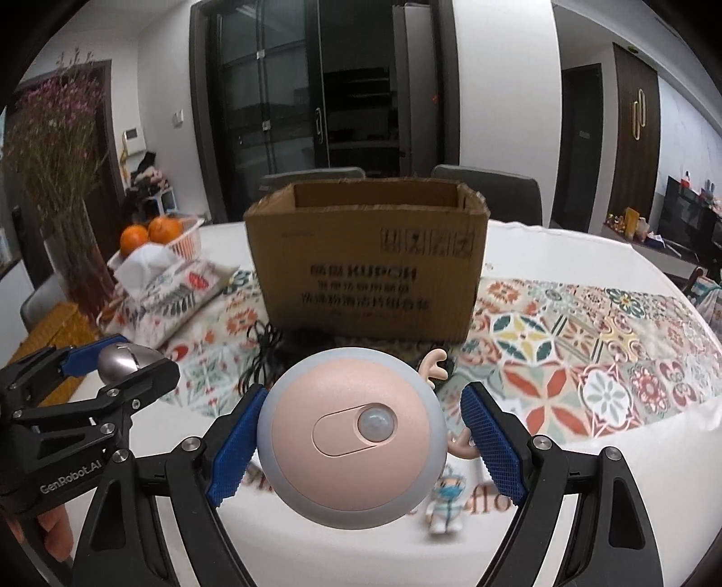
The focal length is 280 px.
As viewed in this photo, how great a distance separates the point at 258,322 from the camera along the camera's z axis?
353 mm

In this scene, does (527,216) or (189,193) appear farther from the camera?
(189,193)

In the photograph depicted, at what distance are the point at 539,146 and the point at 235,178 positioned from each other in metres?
1.851

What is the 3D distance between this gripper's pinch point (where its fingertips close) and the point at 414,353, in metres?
0.174

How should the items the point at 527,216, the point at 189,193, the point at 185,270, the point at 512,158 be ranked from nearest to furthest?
1. the point at 185,270
2. the point at 527,216
3. the point at 512,158
4. the point at 189,193

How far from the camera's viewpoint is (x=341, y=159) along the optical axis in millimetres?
3014

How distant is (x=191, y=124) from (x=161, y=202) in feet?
1.828

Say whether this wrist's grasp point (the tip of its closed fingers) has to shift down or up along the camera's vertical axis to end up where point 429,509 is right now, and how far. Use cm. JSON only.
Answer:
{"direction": "down", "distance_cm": 10.2}

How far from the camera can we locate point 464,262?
234 millimetres

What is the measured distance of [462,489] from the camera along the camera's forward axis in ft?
0.515

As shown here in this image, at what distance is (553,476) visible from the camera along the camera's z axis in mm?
53

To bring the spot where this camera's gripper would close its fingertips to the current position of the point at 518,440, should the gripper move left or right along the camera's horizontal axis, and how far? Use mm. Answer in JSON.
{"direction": "right", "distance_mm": 47}

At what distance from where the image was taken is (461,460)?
0.632ft

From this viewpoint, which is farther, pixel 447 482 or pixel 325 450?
pixel 447 482

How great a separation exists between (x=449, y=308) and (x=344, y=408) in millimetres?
206

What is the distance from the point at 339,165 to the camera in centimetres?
306.5

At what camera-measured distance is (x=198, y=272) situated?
374 millimetres

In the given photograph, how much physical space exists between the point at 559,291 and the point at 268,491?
1.552 feet

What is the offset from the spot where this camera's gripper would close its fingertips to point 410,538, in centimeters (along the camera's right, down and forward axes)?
(3.1, 12.4, 1.7)

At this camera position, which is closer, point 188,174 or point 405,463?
point 405,463

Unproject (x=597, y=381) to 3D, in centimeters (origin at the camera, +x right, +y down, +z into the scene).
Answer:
(26.7, 8.1, 23.0)

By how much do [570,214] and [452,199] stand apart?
336.8 centimetres

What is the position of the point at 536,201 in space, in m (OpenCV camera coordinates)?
(0.540, -0.344, 0.706)

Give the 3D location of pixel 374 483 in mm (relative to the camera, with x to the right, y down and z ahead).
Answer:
(3, 54, 75)

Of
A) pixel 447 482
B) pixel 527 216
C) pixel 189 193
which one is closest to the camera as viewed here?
pixel 447 482

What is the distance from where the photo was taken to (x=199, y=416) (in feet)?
0.765

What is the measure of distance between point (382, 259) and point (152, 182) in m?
1.981
